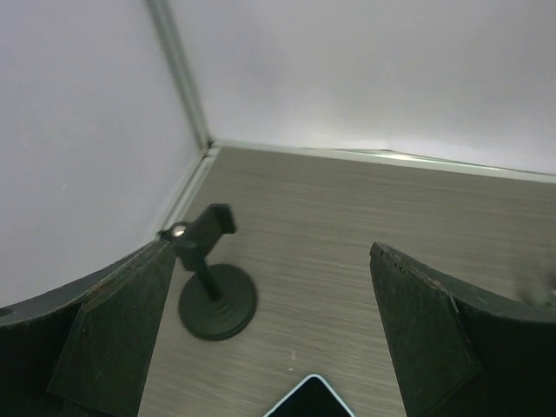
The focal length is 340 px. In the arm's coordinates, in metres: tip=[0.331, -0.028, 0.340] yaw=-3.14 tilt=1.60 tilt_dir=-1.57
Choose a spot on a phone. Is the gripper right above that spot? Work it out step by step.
Phone: at (314, 397)
Spot straight below the gripper: (296, 411)
Error right in the picture ≈ 0.021 m
Error up in the picture ≈ 0.012 m
Picture right, in the arm's axes = (cos(yaw), sin(yaw)) = (cos(-3.14), sin(-3.14)) = (-1.000, -0.002)
Picture up, in the arm's axes = (-sin(yaw), cos(yaw)) = (0.002, -1.000)
Move = error right · picture right + error up · picture up = 0.021 · (-1.000, -0.002) + 0.012 · (0.002, -1.000) = (-0.021, -0.012) m
New position = tip + move = (0.331, -0.028) + (-0.021, -0.012) = (0.310, -0.040) m
Distance to move = √((-0.021)² + (-0.012)²) = 0.024 m
Lined up (within 0.02 m)? 0.024 ≥ 0.02, so no
